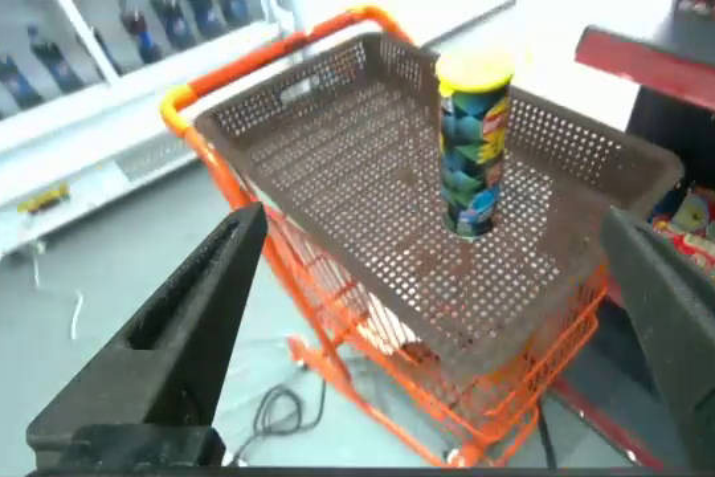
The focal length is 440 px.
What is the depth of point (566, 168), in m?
0.564
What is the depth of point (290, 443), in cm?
101.6
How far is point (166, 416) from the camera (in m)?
0.074
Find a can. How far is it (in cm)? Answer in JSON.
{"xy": [473, 72], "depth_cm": 38.1}
